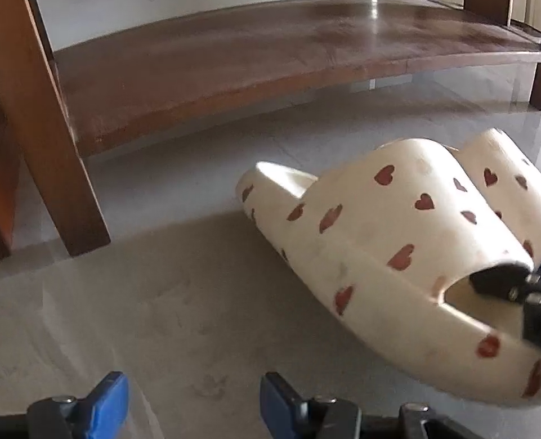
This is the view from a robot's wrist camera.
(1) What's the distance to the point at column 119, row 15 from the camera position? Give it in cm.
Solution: 54.0
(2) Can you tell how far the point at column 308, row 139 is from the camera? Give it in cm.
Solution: 44.5
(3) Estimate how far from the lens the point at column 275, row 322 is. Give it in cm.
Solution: 27.2
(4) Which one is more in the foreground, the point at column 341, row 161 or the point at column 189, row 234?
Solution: point at column 189, row 234
